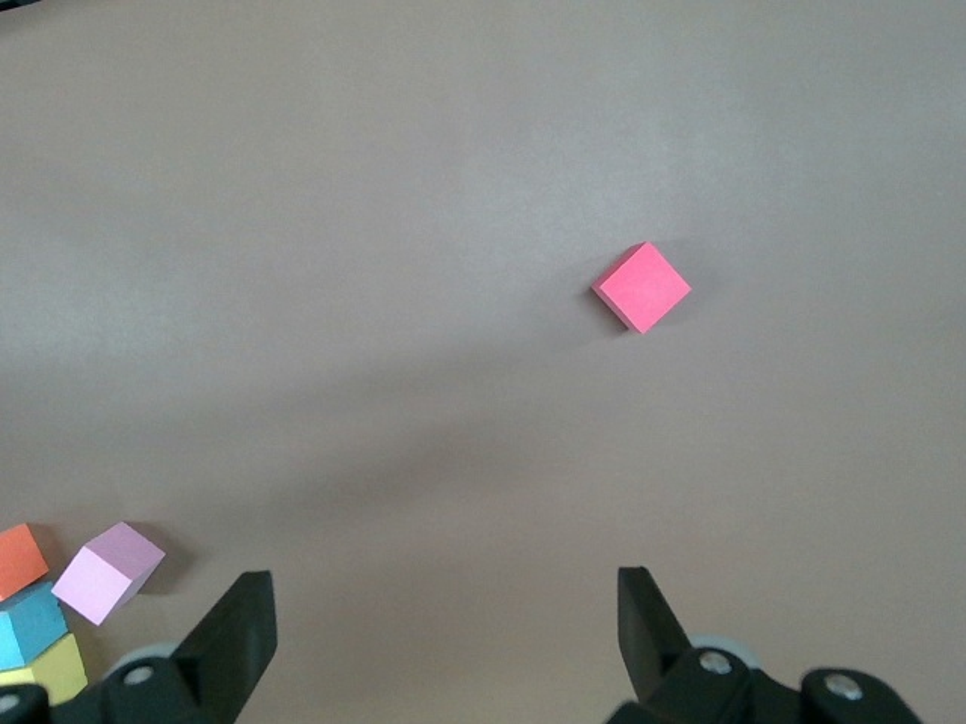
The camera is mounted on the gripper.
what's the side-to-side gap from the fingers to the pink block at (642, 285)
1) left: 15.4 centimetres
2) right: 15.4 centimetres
2
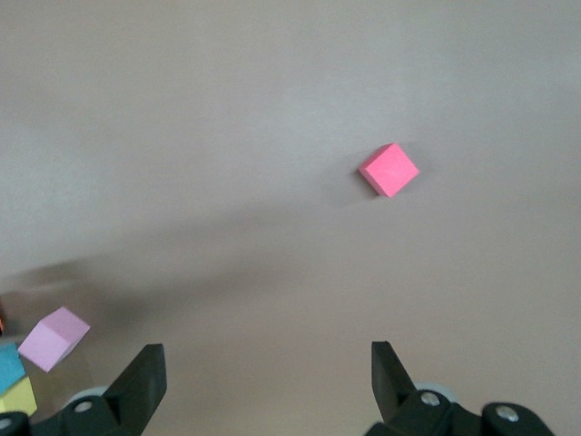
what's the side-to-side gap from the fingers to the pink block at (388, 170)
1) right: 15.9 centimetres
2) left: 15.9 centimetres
1
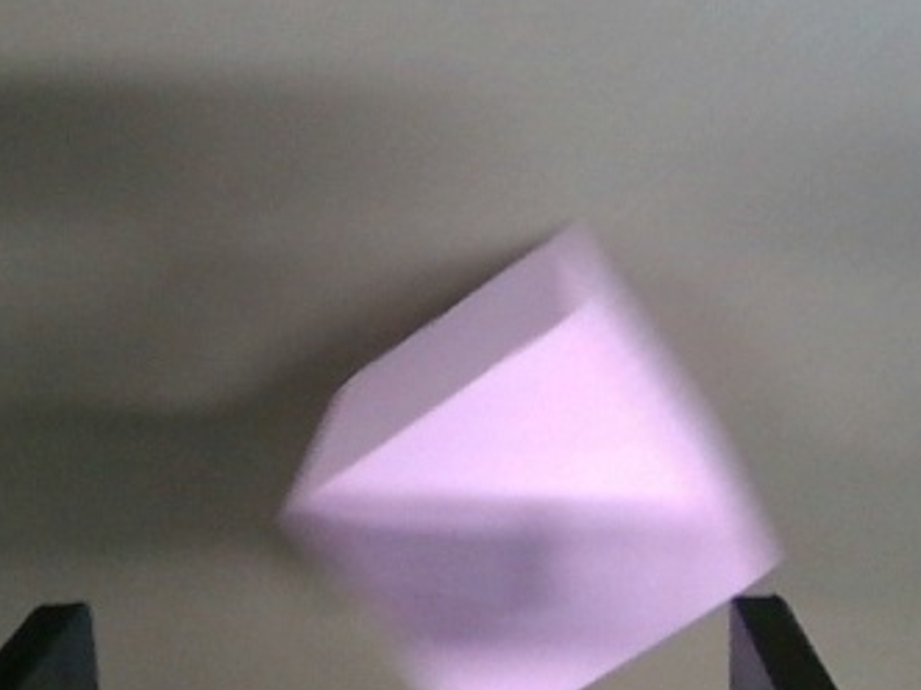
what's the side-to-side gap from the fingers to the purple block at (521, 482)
right: 1.6 centimetres
